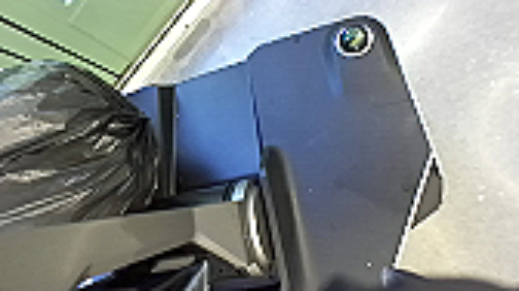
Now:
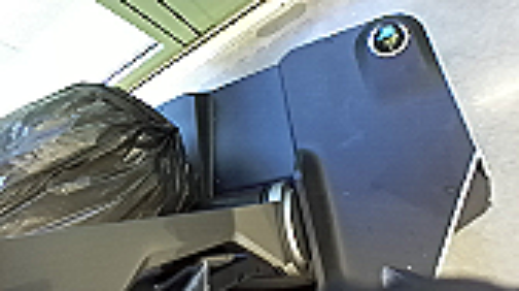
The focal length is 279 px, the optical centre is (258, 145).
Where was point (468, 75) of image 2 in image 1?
hidden
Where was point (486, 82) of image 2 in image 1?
hidden
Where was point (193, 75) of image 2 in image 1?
hidden
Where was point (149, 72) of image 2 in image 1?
hidden
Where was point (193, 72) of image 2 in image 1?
hidden
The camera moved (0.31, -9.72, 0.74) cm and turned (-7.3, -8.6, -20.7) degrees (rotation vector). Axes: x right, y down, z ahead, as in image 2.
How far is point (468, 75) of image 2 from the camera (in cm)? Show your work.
In image 1: hidden, so can't triangulate
Depth ≈ 60.8 cm
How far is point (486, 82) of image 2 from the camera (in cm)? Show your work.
In image 1: hidden, so can't triangulate
Depth ≈ 59.2 cm
